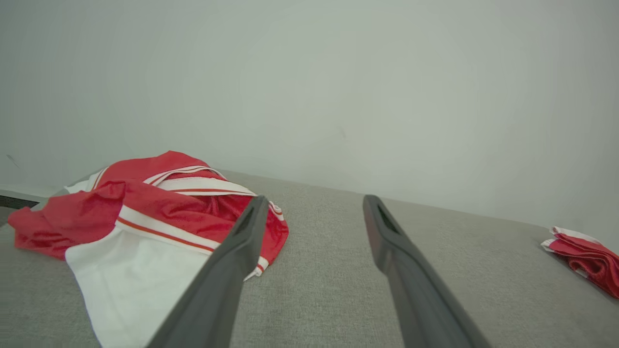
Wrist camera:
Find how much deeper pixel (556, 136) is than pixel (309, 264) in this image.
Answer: 41.7 cm
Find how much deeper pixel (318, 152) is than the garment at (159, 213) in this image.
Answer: 41.6 cm
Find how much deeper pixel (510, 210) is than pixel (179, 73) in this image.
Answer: 23.9 cm
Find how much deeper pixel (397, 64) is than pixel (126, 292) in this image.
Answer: 37.9 cm
